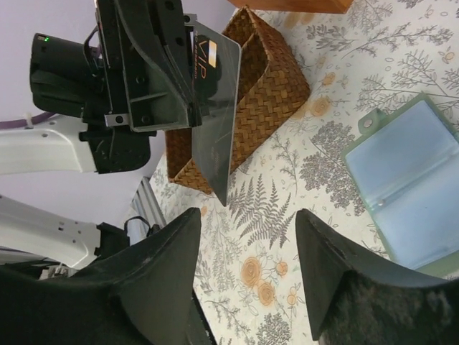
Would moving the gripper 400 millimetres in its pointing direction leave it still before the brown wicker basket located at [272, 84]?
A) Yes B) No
B
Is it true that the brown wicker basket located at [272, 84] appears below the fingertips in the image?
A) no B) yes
A
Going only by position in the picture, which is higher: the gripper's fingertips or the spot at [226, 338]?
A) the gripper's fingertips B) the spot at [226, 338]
A
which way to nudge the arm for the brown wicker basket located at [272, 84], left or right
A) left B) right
B
